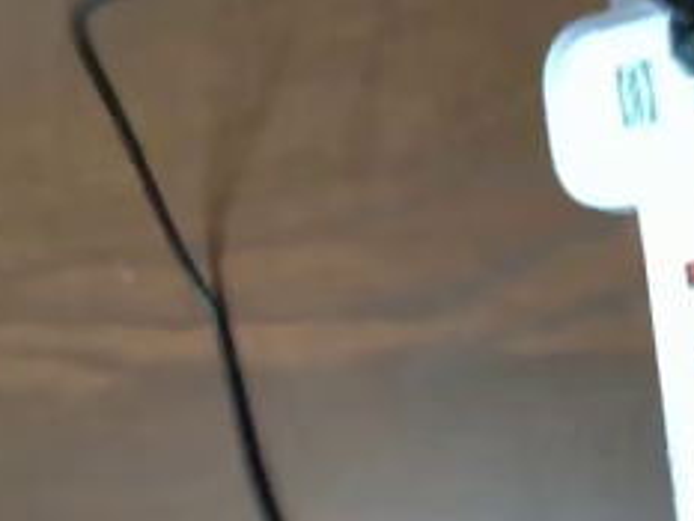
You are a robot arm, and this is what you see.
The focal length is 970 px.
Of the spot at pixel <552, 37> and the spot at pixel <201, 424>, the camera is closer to the spot at pixel <552, 37>.
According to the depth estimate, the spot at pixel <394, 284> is 33.3 cm from the camera.
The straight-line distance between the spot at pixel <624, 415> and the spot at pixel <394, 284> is 8.6 cm.
